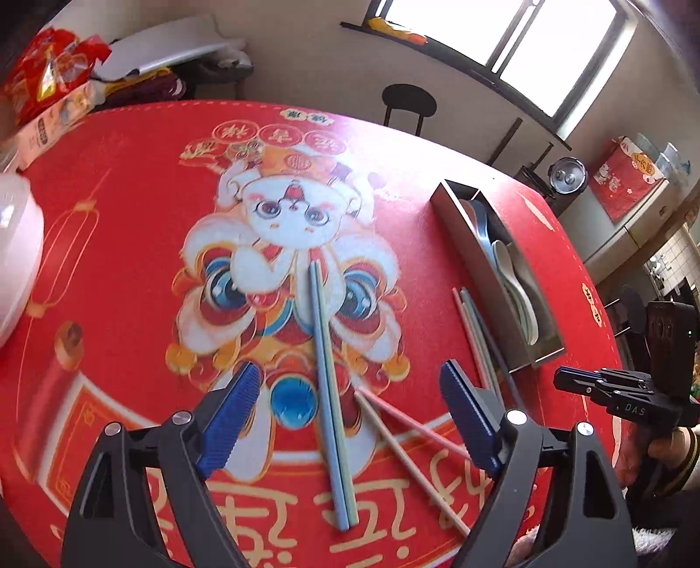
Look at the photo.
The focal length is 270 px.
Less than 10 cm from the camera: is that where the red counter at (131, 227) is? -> No.
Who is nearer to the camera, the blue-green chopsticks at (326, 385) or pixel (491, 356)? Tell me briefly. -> The closer one is the blue-green chopsticks at (326, 385).
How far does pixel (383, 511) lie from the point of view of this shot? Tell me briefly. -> I'd say 15.1 cm.
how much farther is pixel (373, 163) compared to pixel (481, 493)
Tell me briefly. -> Pixel (373, 163) is 21.3 cm farther back.
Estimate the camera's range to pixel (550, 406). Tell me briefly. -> Its depth is about 24.5 cm.
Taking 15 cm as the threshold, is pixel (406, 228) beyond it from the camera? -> Yes.
